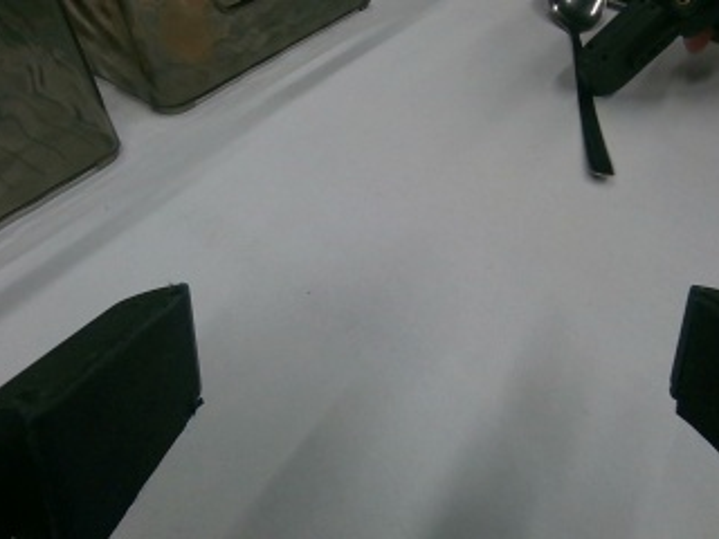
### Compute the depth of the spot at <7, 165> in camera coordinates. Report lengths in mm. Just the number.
161

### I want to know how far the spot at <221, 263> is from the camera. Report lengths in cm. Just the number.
16.4

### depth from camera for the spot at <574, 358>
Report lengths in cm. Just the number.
14.6

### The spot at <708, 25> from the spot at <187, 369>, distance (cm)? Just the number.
25.8

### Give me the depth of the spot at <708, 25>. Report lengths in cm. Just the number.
20.8

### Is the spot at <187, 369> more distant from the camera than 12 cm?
no

